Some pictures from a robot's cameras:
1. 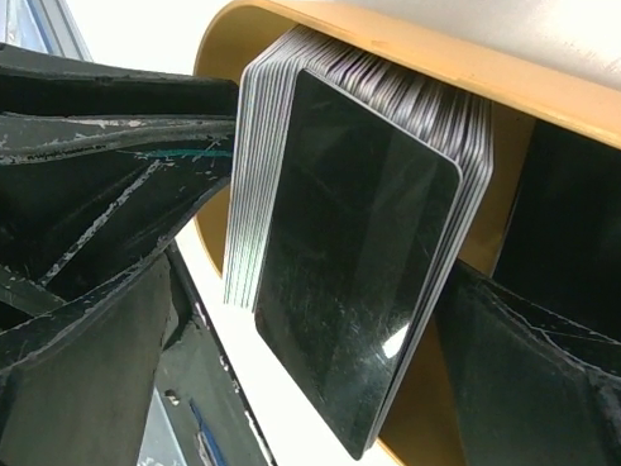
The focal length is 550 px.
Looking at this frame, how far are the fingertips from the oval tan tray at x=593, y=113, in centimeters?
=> 8.2 centimeters
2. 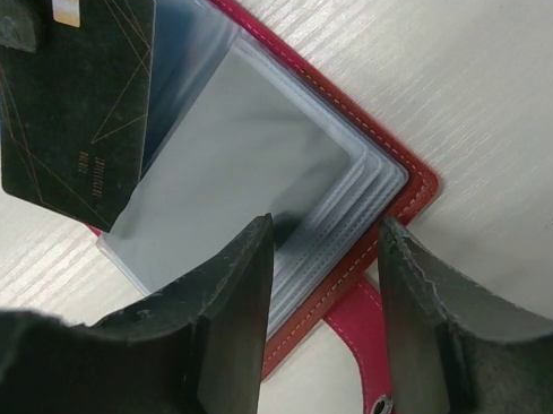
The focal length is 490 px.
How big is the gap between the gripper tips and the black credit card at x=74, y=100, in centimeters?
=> 9.0 centimeters
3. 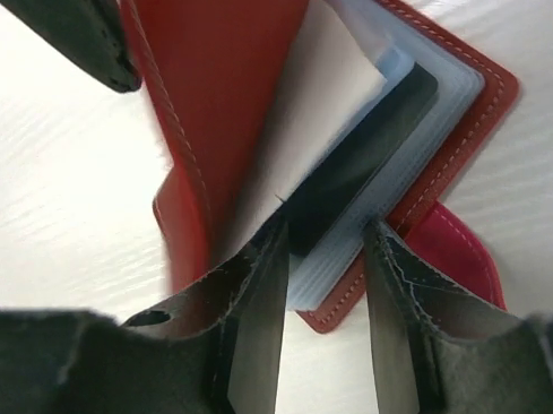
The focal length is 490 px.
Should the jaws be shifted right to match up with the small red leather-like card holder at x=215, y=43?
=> no
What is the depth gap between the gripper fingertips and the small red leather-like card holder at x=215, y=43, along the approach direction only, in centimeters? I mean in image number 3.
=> 1.2 centimeters
